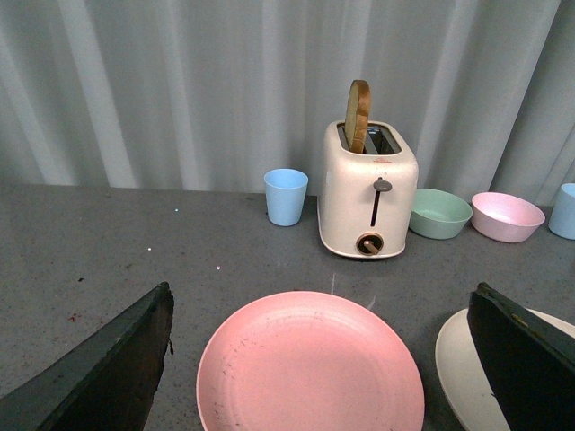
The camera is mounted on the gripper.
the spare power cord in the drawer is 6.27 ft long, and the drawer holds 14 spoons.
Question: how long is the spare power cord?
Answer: 6.27 ft

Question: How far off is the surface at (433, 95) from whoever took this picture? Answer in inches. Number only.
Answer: 24.5

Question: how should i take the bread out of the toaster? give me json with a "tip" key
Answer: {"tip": "pinch the part sticking out of the top gently and lift it straight up"}

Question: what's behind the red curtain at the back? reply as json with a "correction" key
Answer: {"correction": "the curtain is grey, not red, and you can't see what's behind it"}

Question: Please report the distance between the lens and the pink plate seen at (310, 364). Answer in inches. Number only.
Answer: 15.7

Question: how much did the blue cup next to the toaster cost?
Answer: can't tell from a photo

